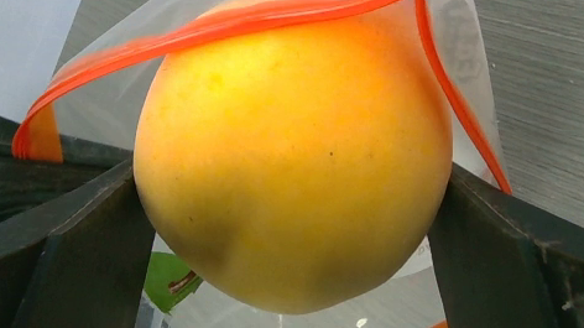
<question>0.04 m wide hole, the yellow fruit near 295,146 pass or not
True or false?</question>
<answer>False</answer>
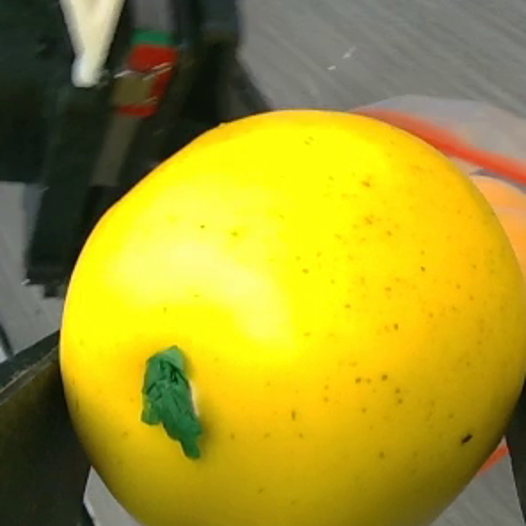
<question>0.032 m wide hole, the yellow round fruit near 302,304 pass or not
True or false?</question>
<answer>False</answer>
